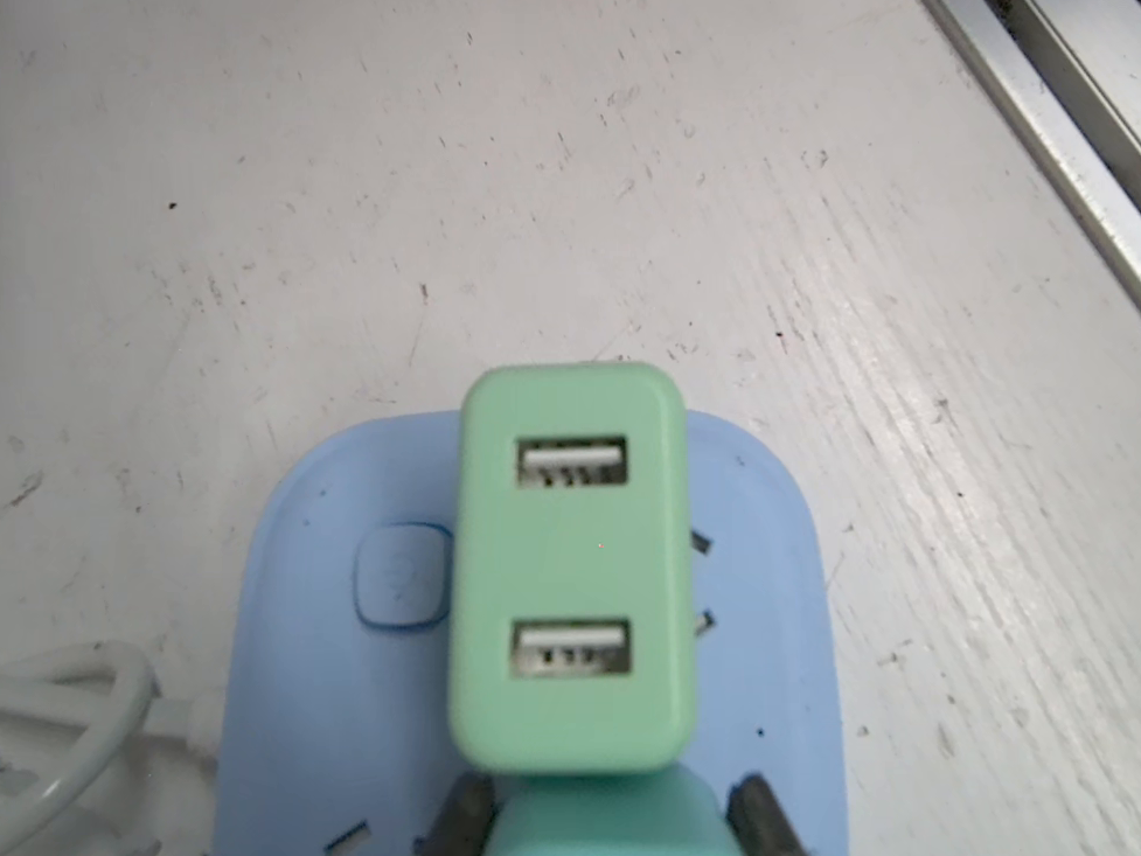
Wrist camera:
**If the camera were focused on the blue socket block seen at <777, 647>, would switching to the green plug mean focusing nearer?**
yes

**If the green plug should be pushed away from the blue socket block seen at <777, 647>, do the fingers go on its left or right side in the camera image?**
right

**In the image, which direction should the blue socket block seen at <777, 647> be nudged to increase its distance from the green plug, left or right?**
right

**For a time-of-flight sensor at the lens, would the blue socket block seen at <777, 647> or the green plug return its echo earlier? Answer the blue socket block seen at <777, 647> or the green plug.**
the green plug

